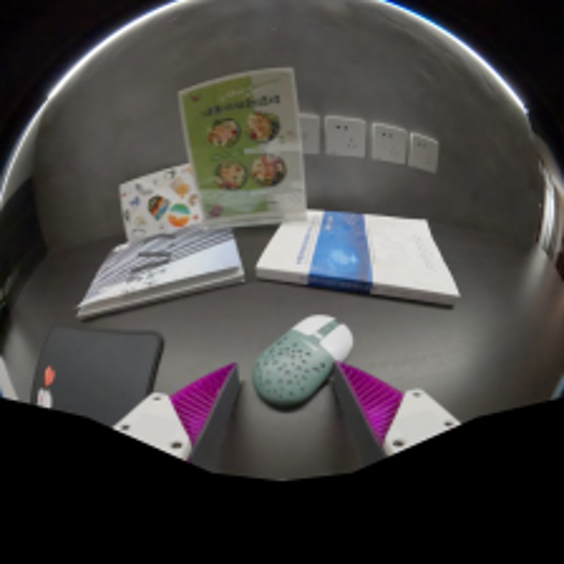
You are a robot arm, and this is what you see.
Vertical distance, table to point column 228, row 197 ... 3 inches.
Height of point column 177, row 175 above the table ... 5 inches.
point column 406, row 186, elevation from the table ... 4 inches.
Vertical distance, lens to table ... 8 inches.
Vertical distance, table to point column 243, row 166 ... 5 inches.
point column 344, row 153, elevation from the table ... 6 inches.
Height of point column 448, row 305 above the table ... 0 inches.
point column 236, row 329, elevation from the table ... 0 inches.
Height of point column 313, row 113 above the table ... 10 inches.
